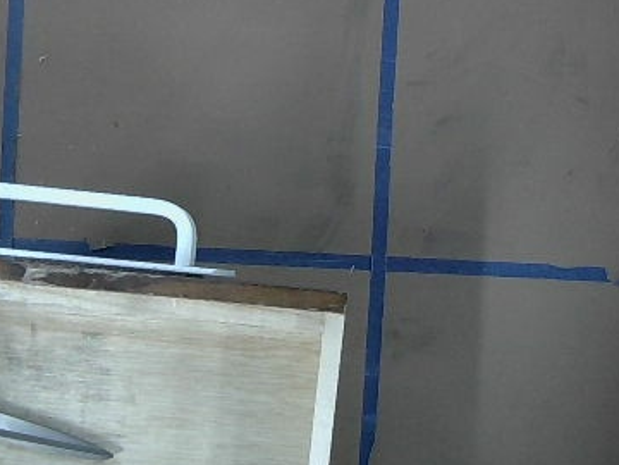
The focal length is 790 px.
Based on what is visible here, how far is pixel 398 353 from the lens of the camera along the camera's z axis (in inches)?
20.85

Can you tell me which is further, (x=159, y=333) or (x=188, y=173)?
(x=188, y=173)

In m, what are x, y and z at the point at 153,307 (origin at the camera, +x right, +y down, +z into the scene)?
(-0.072, 0.035, 0.380)

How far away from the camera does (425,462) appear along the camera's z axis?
532 millimetres

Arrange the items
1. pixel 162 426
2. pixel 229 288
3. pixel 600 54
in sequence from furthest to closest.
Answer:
1. pixel 600 54
2. pixel 162 426
3. pixel 229 288

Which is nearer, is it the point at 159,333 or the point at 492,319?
the point at 159,333

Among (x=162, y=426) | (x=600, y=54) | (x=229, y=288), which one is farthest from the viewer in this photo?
(x=600, y=54)

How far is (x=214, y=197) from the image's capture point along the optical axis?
1.748 feet

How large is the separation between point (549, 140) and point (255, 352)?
0.244 metres

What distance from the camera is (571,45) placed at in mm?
511

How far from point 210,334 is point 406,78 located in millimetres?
216

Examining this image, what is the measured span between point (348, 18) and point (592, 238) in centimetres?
21.9

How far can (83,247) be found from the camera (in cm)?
54.1

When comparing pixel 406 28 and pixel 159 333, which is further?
pixel 406 28

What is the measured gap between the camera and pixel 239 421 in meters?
0.421

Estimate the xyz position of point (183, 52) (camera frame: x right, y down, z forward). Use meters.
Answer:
(-0.082, -0.118, 0.528)

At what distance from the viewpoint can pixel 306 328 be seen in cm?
38.7

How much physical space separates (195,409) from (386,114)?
8.81 inches

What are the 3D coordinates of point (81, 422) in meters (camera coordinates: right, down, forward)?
(-0.117, 0.098, 0.430)

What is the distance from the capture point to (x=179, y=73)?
52.9 cm

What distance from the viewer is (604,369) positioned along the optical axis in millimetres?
521

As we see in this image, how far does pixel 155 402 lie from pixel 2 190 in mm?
137

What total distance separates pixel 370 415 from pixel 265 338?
150 millimetres
